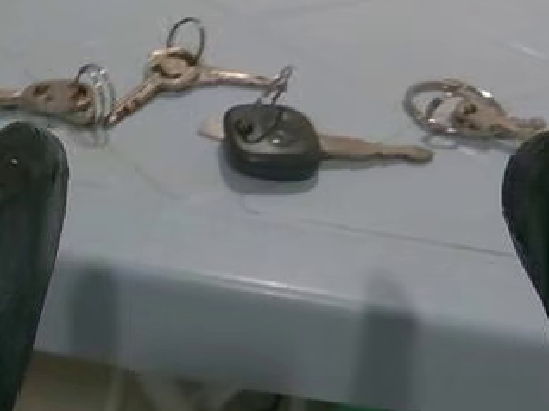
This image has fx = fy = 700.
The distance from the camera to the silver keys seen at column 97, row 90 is 24 cm.
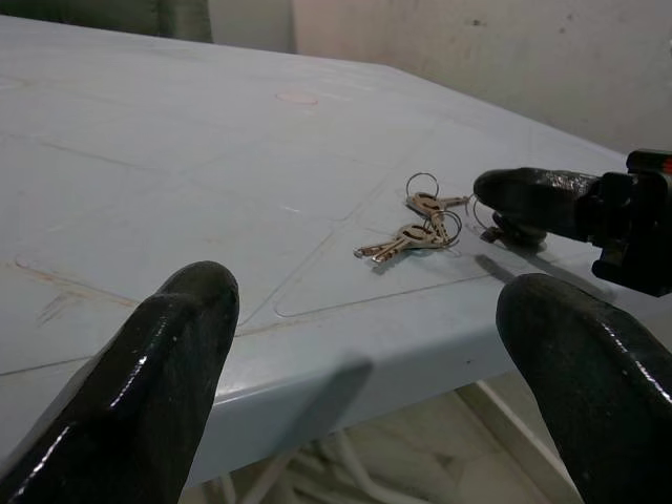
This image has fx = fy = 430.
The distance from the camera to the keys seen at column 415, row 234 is 25 cm.
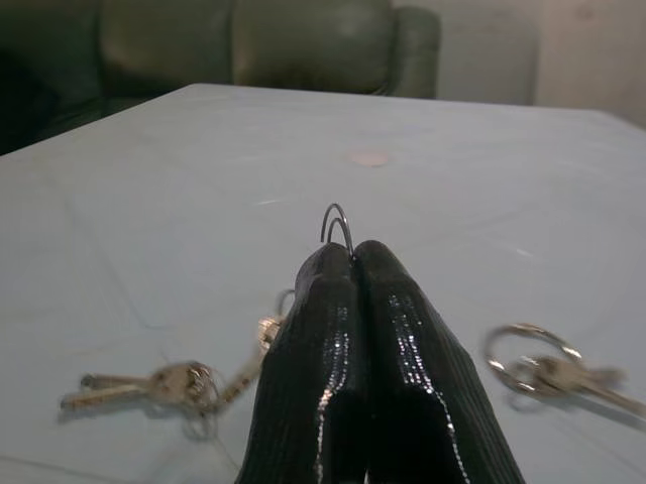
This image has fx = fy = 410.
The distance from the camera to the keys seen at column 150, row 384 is 16 cm.
